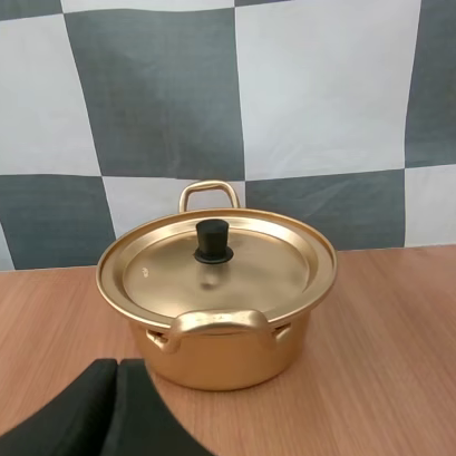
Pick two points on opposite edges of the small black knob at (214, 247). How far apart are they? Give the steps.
Physical size ≈ 3.2 cm
Edge pixels: (214, 219), (214, 264)
Apparent size = 264 - 219 = 45 px
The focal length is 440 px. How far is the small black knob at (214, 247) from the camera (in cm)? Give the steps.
Depth = focal length × physical size / apparent size = 440 × 3.2 / 45 = 31.3 cm
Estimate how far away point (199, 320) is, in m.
0.231
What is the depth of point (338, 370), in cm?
30.3
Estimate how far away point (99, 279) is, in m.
0.296
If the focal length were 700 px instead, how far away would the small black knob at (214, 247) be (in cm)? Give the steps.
Depth = focal length × physical size / apparent size = 700 × 3.2 / 45 = 49.8 cm
